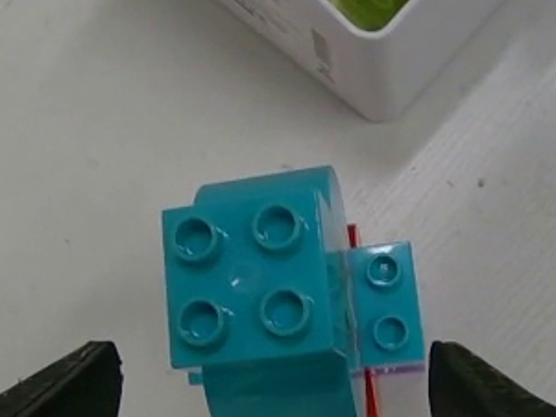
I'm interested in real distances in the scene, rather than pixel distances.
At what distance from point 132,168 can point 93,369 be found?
171 millimetres

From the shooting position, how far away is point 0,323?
0.947 feet

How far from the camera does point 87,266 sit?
0.288 m

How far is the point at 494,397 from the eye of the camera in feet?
0.346

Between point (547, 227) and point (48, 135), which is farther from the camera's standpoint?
point (48, 135)

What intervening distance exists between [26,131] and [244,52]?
0.319ft

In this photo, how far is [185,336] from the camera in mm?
132

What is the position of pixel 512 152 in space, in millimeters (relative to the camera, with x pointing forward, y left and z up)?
(268, -87, 21)

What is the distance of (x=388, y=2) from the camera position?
0.753 ft

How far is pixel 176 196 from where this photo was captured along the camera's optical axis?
0.947 feet

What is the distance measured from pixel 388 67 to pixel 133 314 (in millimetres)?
133

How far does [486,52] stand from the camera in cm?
28.0

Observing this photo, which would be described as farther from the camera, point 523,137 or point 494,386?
point 523,137

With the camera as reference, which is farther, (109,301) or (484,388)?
(109,301)

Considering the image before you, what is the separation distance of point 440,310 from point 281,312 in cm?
13.9

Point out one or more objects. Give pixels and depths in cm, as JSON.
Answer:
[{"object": "white tray", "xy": [403, 56], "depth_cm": 23.5}]

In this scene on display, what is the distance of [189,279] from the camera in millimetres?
138

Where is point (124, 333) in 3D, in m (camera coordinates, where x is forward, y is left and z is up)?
(0.278, 0.059, -0.048)
